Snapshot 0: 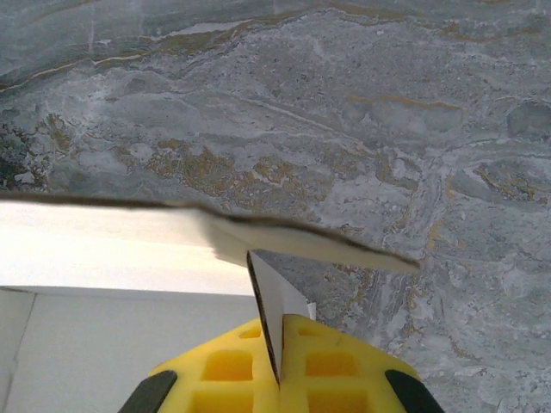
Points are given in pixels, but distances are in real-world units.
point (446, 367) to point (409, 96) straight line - 15.8 cm.
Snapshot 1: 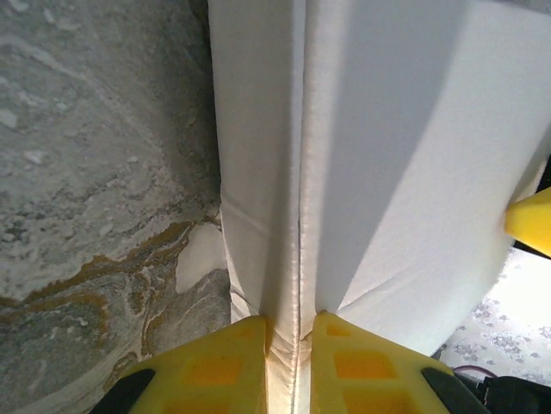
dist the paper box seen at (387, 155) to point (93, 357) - 8.3 cm.
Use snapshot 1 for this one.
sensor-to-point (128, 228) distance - 7.3 cm.
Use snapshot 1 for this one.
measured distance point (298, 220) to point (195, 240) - 3.1 cm.
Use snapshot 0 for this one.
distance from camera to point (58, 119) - 24.2 cm.
